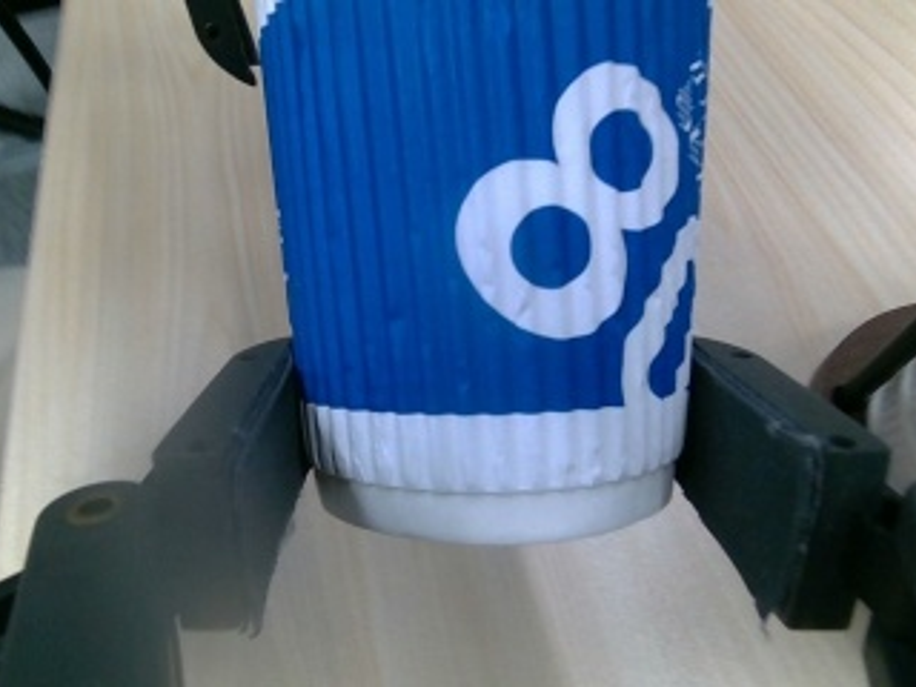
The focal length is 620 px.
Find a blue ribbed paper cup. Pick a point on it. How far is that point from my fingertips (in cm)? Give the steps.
Where the fingertips would meet: at (480, 378), depth ≈ 11.2 cm
Blue ribbed paper cup: at (485, 121), depth ≈ 6.4 cm
Forward = object depth - fingertip depth = 6.4 - 11.2 = -4.8 cm
Right of the fingertips ≈ -0.3 cm
Down from the fingertips ≈ -2.9 cm
Distance = √(forward² + right² + down²) = √((-4.8)² + (-0.3)² + (-2.9)²) = 5.6 cm
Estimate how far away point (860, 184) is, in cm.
23.0
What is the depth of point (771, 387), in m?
0.080
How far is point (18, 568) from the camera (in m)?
0.179
